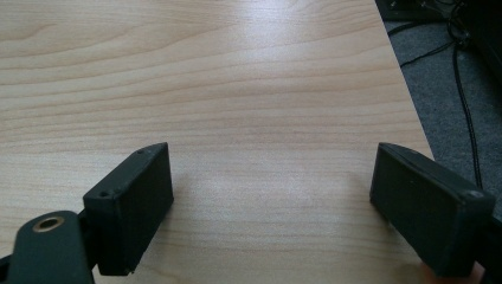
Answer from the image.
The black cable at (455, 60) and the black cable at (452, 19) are 0.234 meters apart.
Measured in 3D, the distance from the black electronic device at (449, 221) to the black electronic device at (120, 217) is 0.089 meters.
